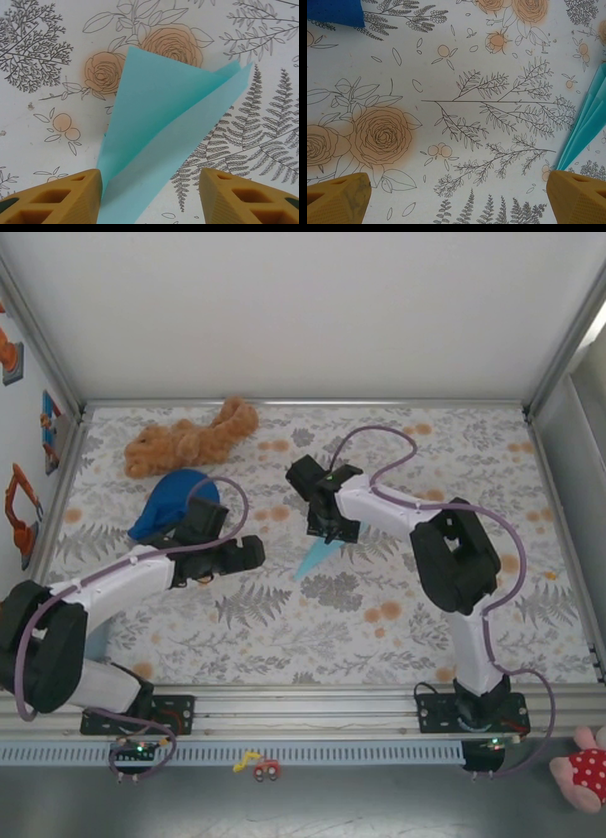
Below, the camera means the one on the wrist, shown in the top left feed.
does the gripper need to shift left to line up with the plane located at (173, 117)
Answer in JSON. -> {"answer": false}
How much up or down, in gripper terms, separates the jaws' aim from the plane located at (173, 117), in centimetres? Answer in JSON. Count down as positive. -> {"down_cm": -1.9}
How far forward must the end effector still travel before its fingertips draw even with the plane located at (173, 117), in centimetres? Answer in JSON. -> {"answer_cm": 3.2}
